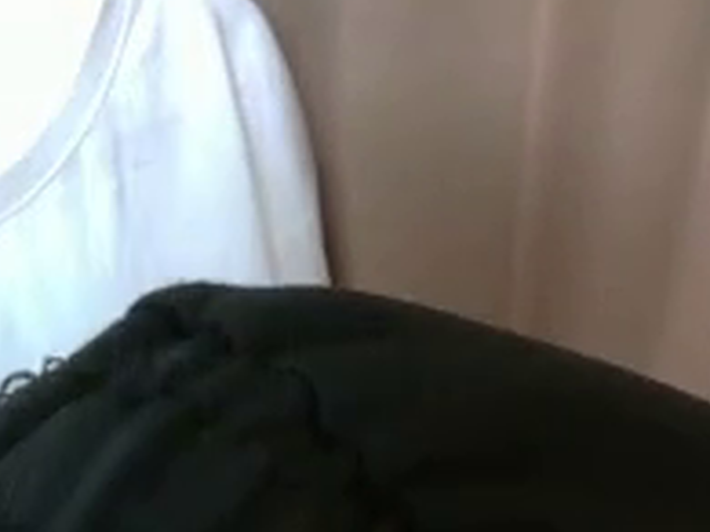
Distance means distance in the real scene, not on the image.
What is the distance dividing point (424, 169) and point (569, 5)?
0.130 metres

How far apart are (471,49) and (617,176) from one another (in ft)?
0.376

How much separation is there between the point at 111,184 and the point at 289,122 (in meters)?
0.106

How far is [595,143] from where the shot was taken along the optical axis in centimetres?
71.3

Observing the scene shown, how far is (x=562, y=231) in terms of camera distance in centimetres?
76.7

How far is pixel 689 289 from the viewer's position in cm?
71.1

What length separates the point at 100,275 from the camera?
653 mm

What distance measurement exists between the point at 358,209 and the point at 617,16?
0.189 m

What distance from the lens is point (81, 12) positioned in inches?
23.18

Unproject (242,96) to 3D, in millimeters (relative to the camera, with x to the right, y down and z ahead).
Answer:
(-54, -87, 659)

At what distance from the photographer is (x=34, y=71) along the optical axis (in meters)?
0.586

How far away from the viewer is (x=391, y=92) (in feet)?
2.248

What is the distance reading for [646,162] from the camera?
69.0cm

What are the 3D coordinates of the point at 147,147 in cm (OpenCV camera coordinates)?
(-9.9, -5.7, 63.8)

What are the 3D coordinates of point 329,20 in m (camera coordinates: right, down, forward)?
(-0.009, -0.128, 0.658)

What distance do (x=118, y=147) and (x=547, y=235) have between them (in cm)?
28.5

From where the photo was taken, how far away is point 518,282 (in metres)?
0.823
